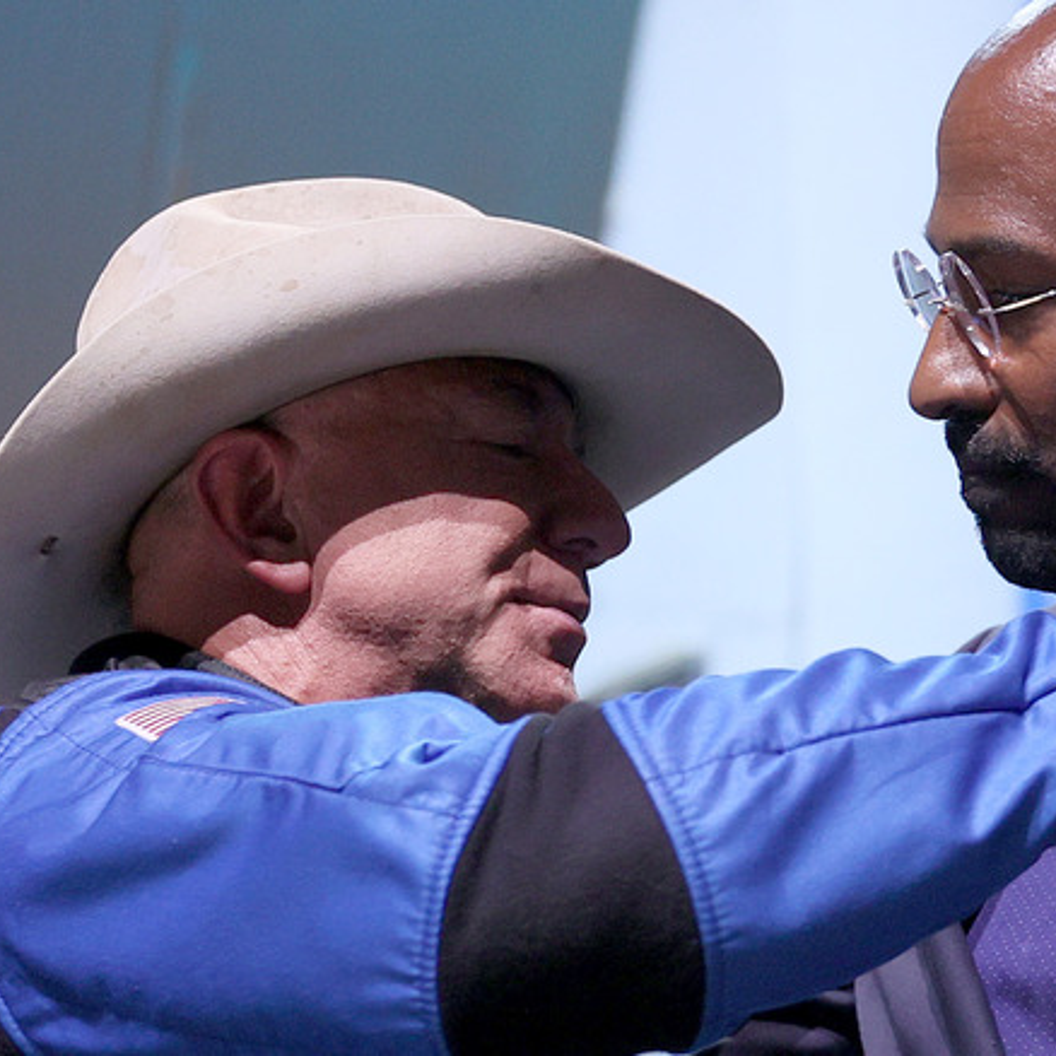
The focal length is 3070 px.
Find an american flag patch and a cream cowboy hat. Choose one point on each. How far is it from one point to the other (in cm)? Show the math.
American flag patch: pixel (165, 714), depth ≈ 111.6 cm
Cream cowboy hat: pixel (295, 338), depth ≈ 123.3 cm
Gap across the image ≈ 14.7 cm
Depth gap = 123.3 - 111.6 = 11.7 cm
Total distance = √(gap across the image² + depth gap²) = √(14.7² + 11.7²) = 18.8 cm
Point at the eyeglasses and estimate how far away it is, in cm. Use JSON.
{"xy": [977, 300], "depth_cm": 132.8}
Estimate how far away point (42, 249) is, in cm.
171.6
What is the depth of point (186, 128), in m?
1.753
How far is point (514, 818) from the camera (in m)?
1.025
